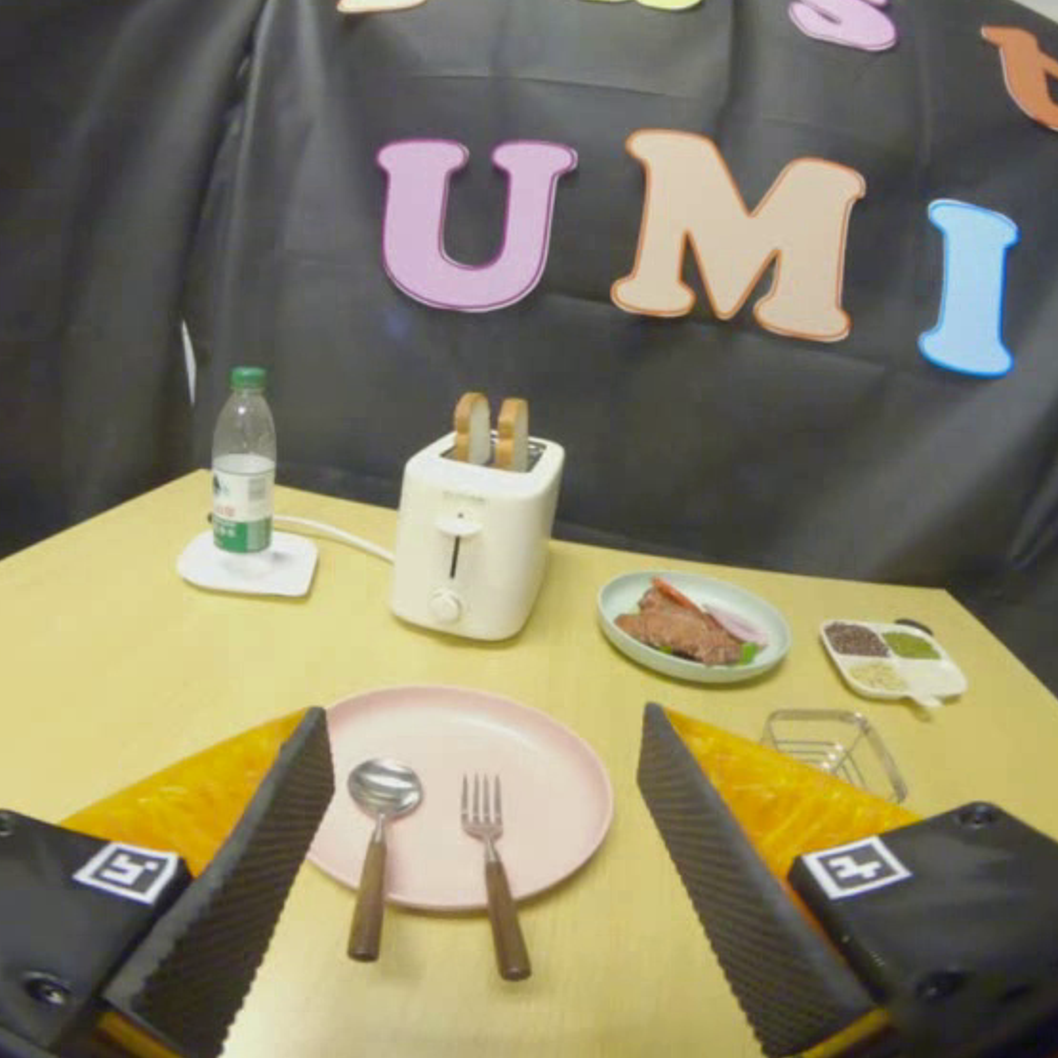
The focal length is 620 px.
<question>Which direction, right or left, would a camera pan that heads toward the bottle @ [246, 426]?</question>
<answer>Left</answer>
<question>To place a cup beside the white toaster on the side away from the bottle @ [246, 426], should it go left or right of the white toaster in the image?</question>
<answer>Right</answer>
